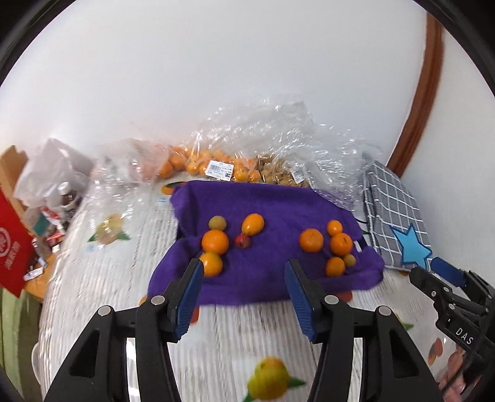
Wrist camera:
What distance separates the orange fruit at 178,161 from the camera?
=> 40.8 cm
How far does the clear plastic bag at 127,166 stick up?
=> 9.1 cm
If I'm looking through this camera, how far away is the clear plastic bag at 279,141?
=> 41.6 cm
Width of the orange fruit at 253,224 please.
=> 3.6 cm
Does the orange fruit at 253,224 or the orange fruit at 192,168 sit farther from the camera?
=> The orange fruit at 192,168
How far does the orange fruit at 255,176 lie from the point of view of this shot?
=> 41.2 cm
